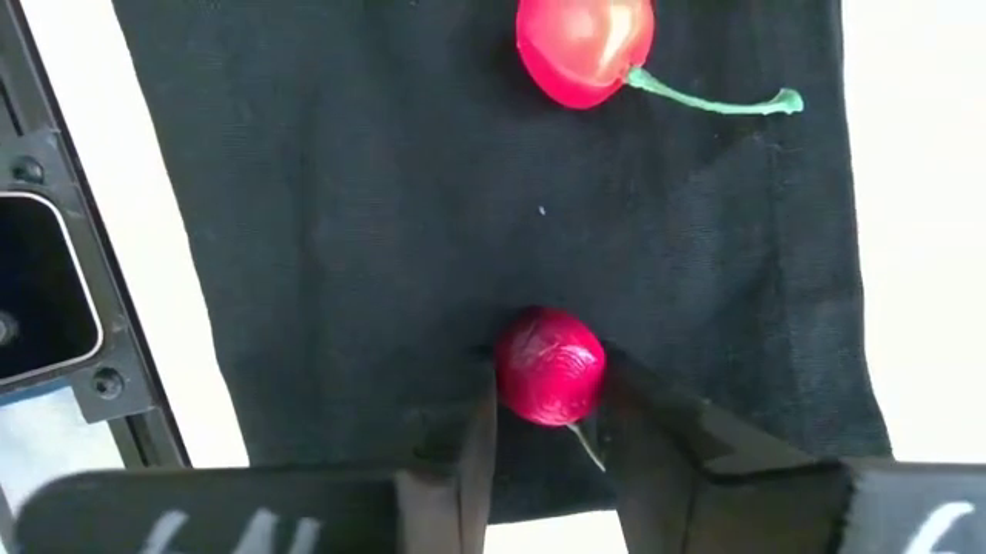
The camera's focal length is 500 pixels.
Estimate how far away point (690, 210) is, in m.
0.099
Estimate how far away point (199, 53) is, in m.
0.115
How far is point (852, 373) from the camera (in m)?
0.102
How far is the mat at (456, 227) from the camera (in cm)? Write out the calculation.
True size ≈ 15.0 cm
Edges: (189, 232), (853, 220)
Apparent size = √((853 − 189)² + (232 − 220)²) = 664 px
Depth = focal length × true size / apparent size = 500 × 15.0 / 664 = 11.3 cm
